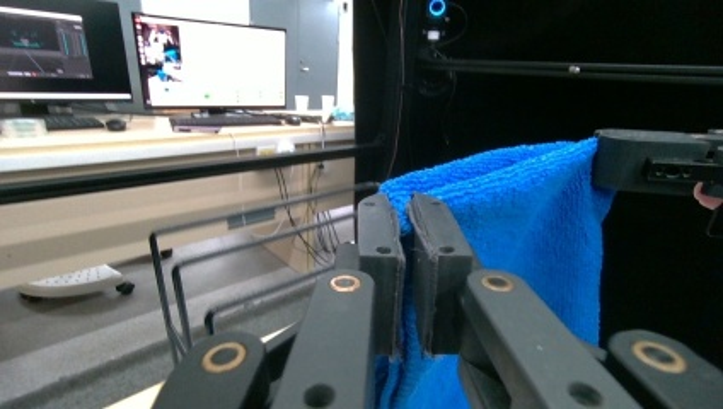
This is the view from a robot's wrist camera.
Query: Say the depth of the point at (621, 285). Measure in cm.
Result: The point at (621, 285) sits about 110.1 centimetres away.
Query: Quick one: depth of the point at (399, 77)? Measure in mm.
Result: 1343 millimetres.
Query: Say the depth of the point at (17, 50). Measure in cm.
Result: The camera is 122.3 centimetres from the point at (17, 50).
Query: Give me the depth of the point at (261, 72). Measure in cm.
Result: It's 167.8 centimetres away.
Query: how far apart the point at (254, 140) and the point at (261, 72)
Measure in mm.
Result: They're about 457 millimetres apart.
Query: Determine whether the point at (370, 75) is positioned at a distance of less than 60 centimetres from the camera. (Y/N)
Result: N
